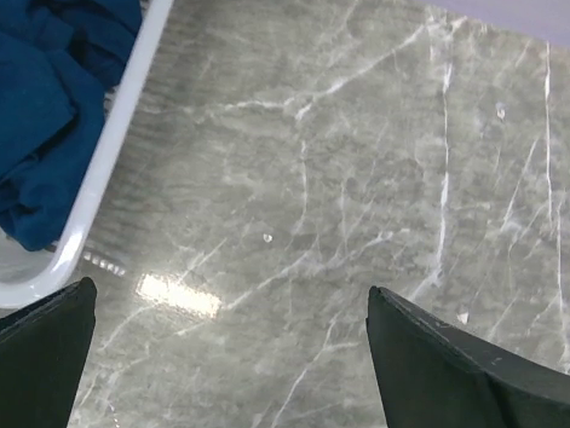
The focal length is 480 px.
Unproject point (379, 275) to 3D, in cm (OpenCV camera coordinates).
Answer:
(7.8, 5.1, 40.2)

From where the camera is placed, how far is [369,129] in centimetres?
43.5

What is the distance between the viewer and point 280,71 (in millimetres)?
437

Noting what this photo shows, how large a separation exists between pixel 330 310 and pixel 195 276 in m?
0.114

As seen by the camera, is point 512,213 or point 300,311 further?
point 512,213

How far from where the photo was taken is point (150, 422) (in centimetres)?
34.3

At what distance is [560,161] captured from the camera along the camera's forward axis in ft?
1.499

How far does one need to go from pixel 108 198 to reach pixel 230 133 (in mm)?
118

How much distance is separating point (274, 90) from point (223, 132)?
6.2cm

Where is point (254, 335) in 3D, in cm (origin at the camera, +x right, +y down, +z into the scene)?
(-2.4, 9.7, 37.2)

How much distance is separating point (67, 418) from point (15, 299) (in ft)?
0.547

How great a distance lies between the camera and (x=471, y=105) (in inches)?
18.04

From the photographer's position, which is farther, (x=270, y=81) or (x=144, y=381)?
(x=270, y=81)

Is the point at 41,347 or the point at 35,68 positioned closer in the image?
the point at 41,347

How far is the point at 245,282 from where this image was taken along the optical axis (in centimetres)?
38.2

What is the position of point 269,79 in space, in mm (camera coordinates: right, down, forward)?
(-15, -121, 433)

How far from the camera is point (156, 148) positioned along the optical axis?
0.400 metres

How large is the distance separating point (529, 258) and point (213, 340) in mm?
283

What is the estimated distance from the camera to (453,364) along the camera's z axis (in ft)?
0.289

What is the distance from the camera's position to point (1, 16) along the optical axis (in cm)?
33.5

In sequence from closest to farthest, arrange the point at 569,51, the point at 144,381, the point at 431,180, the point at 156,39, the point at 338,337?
the point at 156,39, the point at 144,381, the point at 338,337, the point at 431,180, the point at 569,51

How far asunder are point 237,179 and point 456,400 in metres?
0.332

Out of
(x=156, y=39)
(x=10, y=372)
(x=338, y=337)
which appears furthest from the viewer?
(x=338, y=337)
